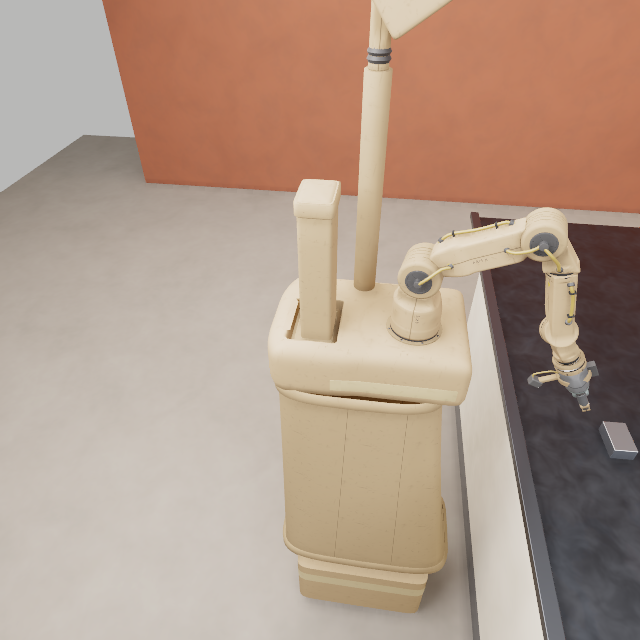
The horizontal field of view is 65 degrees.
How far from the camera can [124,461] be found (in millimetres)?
2088

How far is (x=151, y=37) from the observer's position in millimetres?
3456

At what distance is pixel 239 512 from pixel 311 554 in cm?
47.7

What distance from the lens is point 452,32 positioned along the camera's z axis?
3176 millimetres

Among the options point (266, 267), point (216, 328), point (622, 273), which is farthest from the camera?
point (266, 267)

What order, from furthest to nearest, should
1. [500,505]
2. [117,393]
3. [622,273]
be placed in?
1. [117,393]
2. [622,273]
3. [500,505]

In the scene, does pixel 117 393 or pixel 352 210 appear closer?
pixel 117 393

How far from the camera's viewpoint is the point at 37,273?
315.9cm

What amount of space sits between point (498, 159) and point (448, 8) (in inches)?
41.88

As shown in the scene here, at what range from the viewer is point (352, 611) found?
5.388 ft

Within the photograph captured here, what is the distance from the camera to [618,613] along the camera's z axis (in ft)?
2.817

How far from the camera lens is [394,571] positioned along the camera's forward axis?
1.504m

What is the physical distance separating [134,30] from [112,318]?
2.092 meters

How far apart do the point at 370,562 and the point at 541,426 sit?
2.278 feet

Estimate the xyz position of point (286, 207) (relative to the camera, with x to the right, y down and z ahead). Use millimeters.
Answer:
(-258, -866, 3837)

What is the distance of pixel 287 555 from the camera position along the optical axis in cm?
178.4

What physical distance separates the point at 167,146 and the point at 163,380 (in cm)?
229.4

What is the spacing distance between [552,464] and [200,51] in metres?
3.496

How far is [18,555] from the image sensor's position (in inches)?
70.38

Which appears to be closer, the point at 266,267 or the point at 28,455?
the point at 28,455

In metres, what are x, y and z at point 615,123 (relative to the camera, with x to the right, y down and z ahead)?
(2.000, -1.330, 3.374)

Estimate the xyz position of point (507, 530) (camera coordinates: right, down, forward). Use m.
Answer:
(0.496, 0.557, 1.319)

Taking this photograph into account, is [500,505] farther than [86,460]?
No
